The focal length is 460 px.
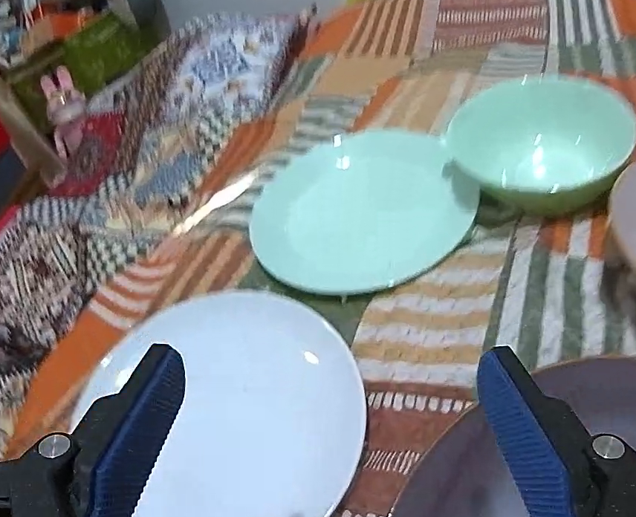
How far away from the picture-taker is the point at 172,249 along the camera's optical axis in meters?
0.486

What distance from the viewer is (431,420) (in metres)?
0.220

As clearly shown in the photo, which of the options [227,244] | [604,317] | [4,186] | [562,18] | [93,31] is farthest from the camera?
[93,31]

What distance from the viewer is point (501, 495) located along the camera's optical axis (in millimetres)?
175

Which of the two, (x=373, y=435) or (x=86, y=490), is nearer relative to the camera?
(x=86, y=490)

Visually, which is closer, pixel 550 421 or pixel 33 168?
pixel 550 421

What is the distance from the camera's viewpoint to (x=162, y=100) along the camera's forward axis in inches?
29.93

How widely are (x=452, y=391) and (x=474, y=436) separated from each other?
3.8 cm

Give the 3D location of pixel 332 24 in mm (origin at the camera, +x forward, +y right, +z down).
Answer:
(743, 24, -414)

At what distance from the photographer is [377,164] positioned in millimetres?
402

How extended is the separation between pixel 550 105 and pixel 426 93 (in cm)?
17.1

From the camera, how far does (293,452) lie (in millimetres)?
232

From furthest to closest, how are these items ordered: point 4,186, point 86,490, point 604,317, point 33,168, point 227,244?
point 33,168 → point 4,186 → point 227,244 → point 604,317 → point 86,490

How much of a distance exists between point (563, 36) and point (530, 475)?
2.040 feet

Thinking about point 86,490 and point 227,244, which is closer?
point 86,490

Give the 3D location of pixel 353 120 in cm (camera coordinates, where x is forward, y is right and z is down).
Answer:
(48.5, 3.8, -15.0)

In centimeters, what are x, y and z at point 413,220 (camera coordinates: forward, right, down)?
(34.6, 7.3, -2.8)

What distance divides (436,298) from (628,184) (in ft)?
0.465

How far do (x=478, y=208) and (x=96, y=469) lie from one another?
1.047ft

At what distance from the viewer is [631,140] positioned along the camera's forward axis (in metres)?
0.249

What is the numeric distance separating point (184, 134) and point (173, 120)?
0.053m

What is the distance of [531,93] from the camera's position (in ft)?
1.098

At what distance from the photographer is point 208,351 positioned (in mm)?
301
